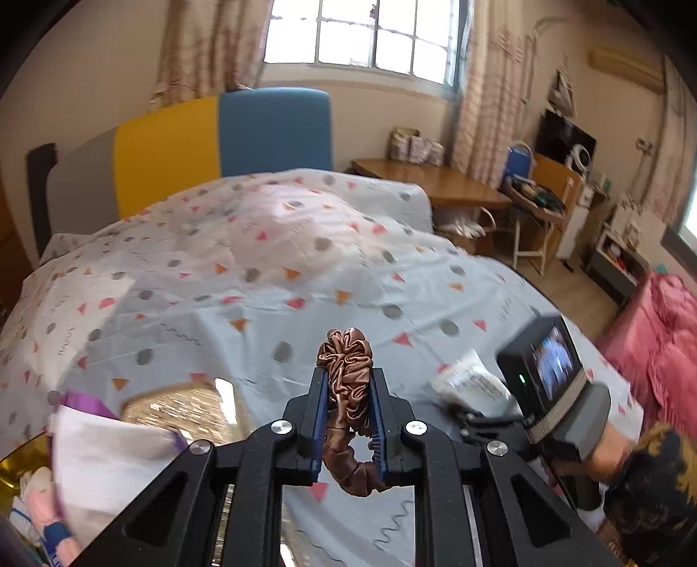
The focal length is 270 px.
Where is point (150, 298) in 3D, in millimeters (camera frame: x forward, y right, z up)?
(403, -365, 11)

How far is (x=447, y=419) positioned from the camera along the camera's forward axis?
283 millimetres

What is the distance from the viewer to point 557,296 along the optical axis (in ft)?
4.431

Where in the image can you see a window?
(361, 34)

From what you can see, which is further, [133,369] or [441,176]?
[441,176]

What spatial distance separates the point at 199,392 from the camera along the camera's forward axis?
7.10 inches

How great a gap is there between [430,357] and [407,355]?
0.033 metres

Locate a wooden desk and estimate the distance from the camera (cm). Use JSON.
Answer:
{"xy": [431, 183], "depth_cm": 90.9}

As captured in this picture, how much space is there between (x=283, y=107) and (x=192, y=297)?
2.263 ft

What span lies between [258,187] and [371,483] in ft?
2.299

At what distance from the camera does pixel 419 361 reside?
34.7cm

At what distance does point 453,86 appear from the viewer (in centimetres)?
105.3

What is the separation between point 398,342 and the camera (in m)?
0.369

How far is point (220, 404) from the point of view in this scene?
0.588 feet

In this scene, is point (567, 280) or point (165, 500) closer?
point (165, 500)

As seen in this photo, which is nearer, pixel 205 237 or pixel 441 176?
pixel 205 237

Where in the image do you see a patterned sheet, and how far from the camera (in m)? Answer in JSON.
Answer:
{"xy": [304, 279], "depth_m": 0.431}

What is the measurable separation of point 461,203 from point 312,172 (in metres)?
0.509

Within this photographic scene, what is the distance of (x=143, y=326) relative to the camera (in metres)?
0.343

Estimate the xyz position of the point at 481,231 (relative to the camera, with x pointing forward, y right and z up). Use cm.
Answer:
(97.9, 55.8, 30.3)
